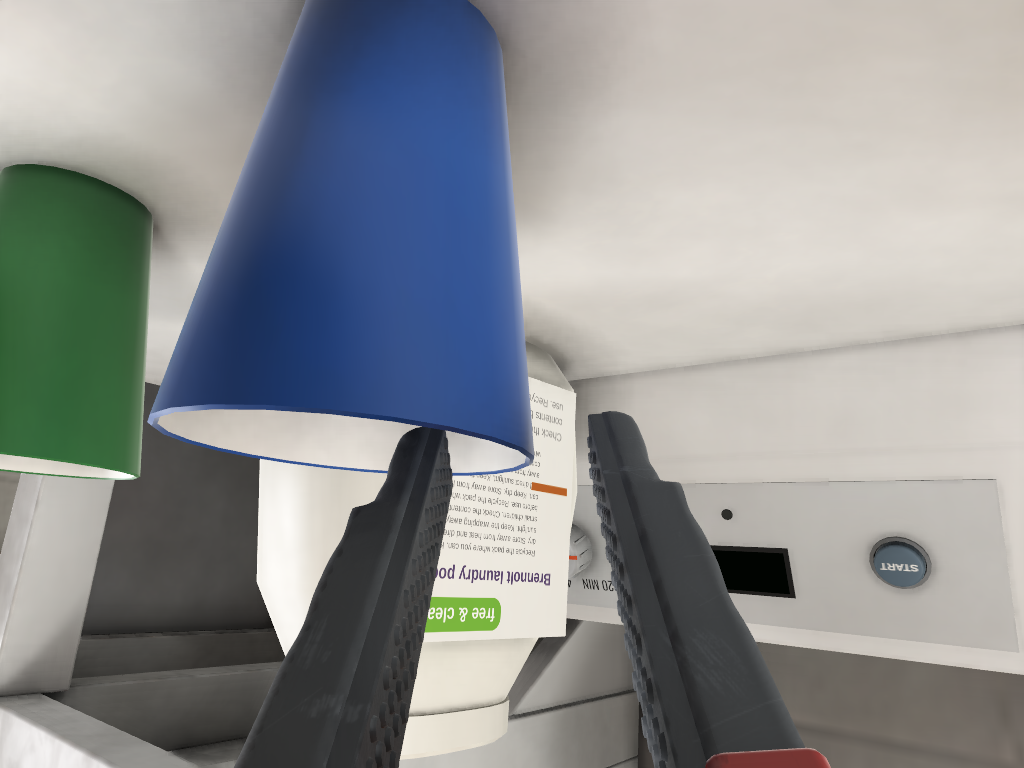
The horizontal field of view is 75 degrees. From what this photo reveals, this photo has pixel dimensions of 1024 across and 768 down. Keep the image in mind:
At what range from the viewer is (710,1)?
16.9 cm

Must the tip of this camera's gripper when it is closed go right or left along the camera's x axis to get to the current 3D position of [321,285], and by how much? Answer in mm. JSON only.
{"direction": "left", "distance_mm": 39}

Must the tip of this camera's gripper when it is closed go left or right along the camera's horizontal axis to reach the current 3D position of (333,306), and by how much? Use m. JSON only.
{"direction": "left", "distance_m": 0.036}

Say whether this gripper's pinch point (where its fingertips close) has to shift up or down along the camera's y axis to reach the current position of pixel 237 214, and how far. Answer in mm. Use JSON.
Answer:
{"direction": "up", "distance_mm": 54}

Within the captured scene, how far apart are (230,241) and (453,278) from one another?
0.049 m

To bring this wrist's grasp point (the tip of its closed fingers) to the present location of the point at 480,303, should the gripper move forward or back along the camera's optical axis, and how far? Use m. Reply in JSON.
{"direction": "back", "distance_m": 0.022}

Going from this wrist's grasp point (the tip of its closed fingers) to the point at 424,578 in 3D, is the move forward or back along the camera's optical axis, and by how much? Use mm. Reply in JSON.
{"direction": "back", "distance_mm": 48}

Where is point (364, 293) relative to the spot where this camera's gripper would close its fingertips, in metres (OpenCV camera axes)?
(-0.031, -0.034, -0.036)

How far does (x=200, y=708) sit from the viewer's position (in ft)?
2.291

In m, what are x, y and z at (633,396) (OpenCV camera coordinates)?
(0.090, 0.009, 0.497)

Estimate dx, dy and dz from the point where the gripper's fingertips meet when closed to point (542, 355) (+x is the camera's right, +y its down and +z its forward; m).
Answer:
(0.018, -0.035, 0.276)

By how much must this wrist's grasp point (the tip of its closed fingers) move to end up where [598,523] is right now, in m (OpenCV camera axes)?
(0.069, 0.097, 0.380)

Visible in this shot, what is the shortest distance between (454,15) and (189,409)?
115 mm

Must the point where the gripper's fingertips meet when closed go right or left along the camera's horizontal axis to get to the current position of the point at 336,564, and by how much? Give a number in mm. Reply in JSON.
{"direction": "left", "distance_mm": 31}

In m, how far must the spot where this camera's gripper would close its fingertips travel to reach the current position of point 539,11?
0.114

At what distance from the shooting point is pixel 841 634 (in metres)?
0.453

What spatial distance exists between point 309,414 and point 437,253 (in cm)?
8.3

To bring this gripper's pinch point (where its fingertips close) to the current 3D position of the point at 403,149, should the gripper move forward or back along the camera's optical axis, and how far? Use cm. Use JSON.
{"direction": "back", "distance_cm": 2.1}

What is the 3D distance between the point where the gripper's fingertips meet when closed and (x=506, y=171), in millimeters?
71

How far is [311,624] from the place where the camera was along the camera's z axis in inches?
3.86
